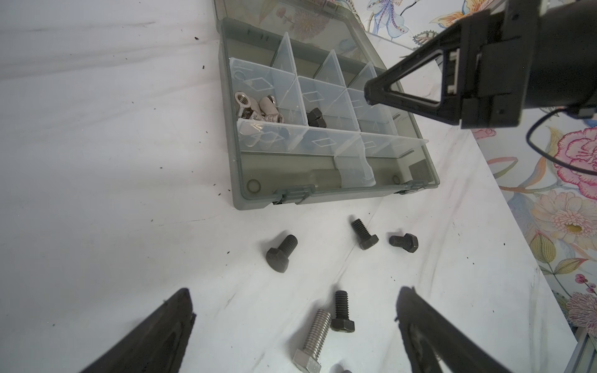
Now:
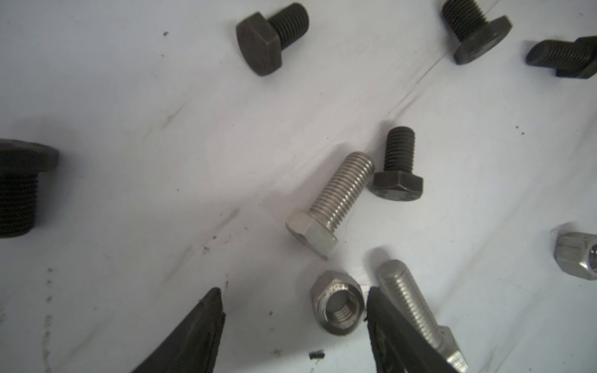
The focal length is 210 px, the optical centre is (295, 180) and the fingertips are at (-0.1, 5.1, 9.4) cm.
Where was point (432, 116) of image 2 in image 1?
[354, 278]
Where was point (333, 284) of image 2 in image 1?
out of view
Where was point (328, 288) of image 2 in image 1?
out of view
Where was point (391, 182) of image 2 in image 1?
[340, 326]
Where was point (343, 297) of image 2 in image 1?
out of view
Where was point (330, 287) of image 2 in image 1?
out of view
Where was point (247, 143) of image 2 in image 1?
[268, 309]
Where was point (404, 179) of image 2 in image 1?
[346, 324]
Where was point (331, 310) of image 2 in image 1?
out of view
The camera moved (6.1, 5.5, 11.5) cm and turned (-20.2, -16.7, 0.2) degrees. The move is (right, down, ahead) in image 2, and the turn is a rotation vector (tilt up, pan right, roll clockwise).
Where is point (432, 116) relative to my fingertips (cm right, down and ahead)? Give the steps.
In image 1: (354, 278)
Lens distortion: small, but non-square pixels can throw off triangulation
Depth by eye ≈ 12.3 cm
Right of the camera ≈ 8.0 cm
Down from the camera ≈ -3.5 cm
Offset = (right, down, depth) - fingertips = (8.0, -3.5, 12.3) - (-0.1, 5.1, 9.4) = (8.1, -8.6, 2.9) cm
If I closed now, would that point be between the fingertips? no
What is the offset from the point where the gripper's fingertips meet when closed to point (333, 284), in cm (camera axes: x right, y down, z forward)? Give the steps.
In image 1: out of view, so can't triangulate
Depth by eye ≈ 10.0 cm
Right of the camera ≈ 1.8 cm
Down from the camera ≈ 4.6 cm
Offset = (right, down, depth) - fingertips = (1.8, 4.6, 10.0) - (-0.1, 5.1, 9.4) = (1.9, -0.5, 0.6) cm
If I closed now, would that point be between the fingertips? maybe
